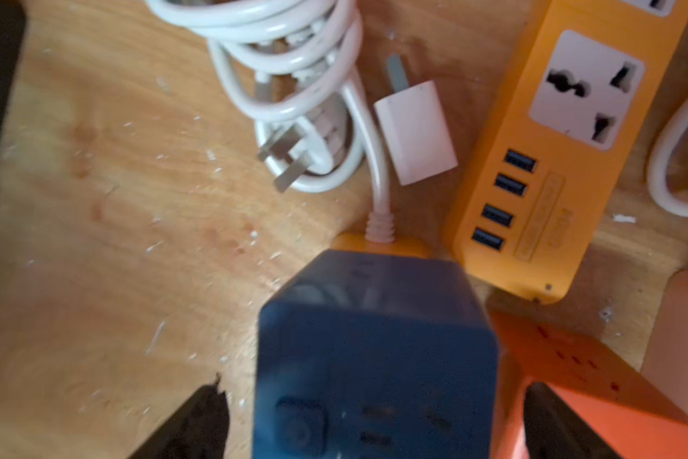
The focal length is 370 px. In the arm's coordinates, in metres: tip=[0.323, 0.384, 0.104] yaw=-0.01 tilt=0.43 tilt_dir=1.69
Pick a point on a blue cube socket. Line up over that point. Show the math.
Blue cube socket: pixel (377, 340)
Spot straight below the gripper: (374, 404)
Offset right in the picture ≈ 0.001 m
Offset up in the picture ≈ 0.018 m
Picture right, in the arm's axes = (cos(yaw), sin(yaw)) = (cos(-0.01), sin(-0.01)) = (1.000, -0.010)
Picture up, in the arm's axes = (-sin(yaw), cos(yaw)) = (0.010, 1.000)
Move = offset right × picture right + offset up × picture up = 0.001 × (1.000, -0.010) + 0.018 × (0.010, 1.000) = (0.001, 0.018) m
Goal = tip + move = (0.323, 0.384) + (0.001, 0.018) = (0.324, 0.402) m
Distance to move = √(0.001² + 0.018²) = 0.018 m
Lined up to begin with (within 0.02 m)? 0.018 < 0.02, so yes
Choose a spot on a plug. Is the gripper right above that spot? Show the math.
Plug: pixel (409, 113)
Spot straight below the gripper: (374, 404)
Offset right in the picture ≈ 0.011 m
Offset up in the picture ≈ 0.079 m
Picture right, in the arm's axes = (cos(yaw), sin(yaw)) = (cos(-0.01), sin(-0.01)) = (1.000, -0.010)
Picture up, in the arm's axes = (-sin(yaw), cos(yaw)) = (0.010, 1.000)
Move = offset right × picture right + offset up × picture up = 0.011 × (1.000, -0.010) + 0.079 × (0.010, 1.000) = (0.012, 0.079) m
Goal = tip + move = (0.323, 0.384) + (0.012, 0.079) = (0.335, 0.463) m
Distance to move = √(0.012² + 0.079²) = 0.080 m
Lined up (within 0.02 m)? 0.080 ≥ 0.02, so no
